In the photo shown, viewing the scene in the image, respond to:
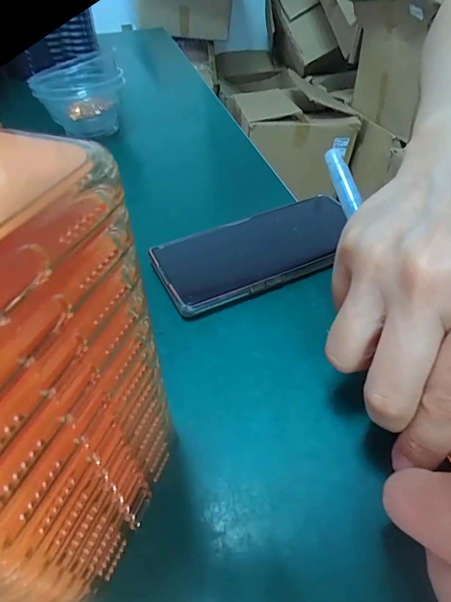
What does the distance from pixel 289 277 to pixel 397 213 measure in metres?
0.108

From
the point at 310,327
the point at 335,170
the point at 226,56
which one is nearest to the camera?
the point at 335,170

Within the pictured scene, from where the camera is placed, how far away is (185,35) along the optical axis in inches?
64.52

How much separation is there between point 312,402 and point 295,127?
1.562 m

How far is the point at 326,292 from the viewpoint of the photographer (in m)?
0.241

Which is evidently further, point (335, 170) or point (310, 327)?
point (310, 327)

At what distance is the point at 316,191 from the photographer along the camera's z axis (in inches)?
63.22

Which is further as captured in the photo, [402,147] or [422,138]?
[402,147]

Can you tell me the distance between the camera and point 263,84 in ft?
7.697

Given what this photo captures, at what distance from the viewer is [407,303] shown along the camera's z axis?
0.128 meters

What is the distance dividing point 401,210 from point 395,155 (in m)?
1.387

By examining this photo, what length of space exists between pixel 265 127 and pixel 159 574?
1566mm

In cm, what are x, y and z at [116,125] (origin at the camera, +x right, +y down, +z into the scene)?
(-14.7, -23.6, 49.0)

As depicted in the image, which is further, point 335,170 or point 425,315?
point 335,170

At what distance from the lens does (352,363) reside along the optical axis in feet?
0.503

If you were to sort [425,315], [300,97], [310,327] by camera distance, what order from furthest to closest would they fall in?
[300,97]
[310,327]
[425,315]

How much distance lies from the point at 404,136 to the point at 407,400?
152.6cm

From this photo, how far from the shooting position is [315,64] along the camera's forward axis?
7.436 ft

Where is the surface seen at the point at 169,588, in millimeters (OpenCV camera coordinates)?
(-21, 110, 139)

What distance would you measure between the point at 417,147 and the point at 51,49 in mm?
844

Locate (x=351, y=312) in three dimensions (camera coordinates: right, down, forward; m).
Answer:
(0.052, 0.005, 0.150)

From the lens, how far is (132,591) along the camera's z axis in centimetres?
13.8

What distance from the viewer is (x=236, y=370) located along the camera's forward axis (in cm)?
20.7
